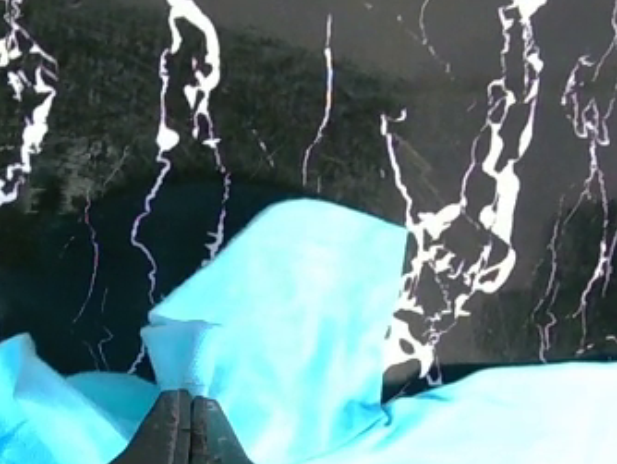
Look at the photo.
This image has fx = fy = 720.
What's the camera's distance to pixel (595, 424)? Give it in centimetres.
35.0

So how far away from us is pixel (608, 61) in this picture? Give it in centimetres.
31.1

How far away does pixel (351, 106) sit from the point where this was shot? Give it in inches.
10.1

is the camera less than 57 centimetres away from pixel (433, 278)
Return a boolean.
true

